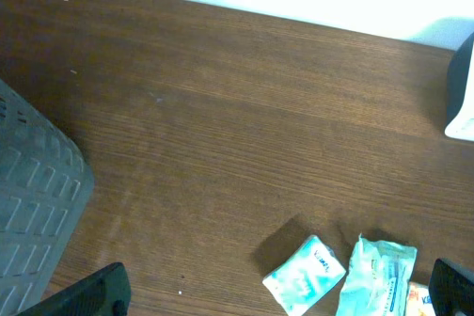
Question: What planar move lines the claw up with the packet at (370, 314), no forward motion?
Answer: To aim the arm at the packet at (370, 314), jog it 8.8 centimeters to the right and 18.8 centimeters down.

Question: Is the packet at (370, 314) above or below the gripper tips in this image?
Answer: The packet at (370, 314) appears below the gripper tips in the image.

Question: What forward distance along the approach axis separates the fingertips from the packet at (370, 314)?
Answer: The approach-axis offset between the TCP and the packet at (370, 314) is 13.6 centimeters.

